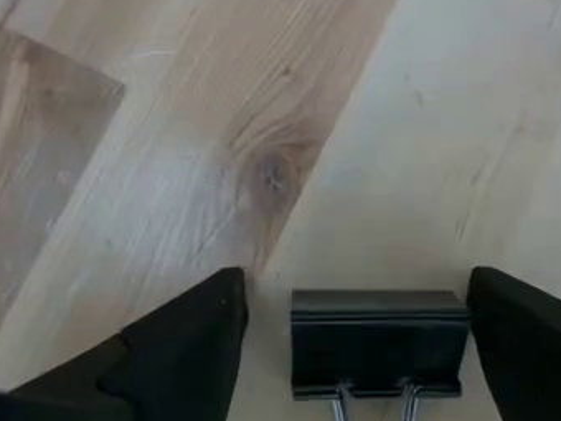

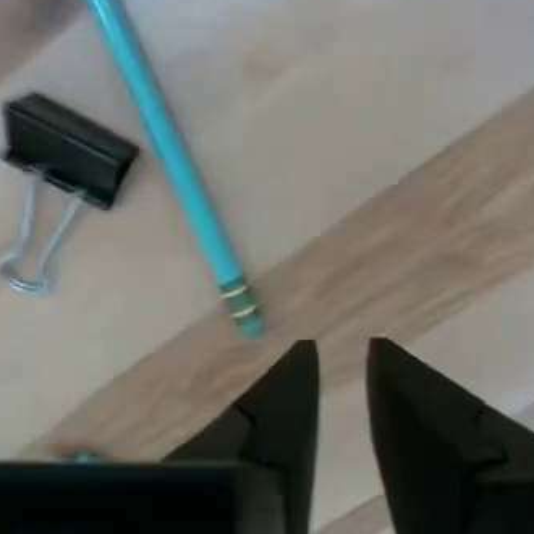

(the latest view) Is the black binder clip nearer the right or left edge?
Left.
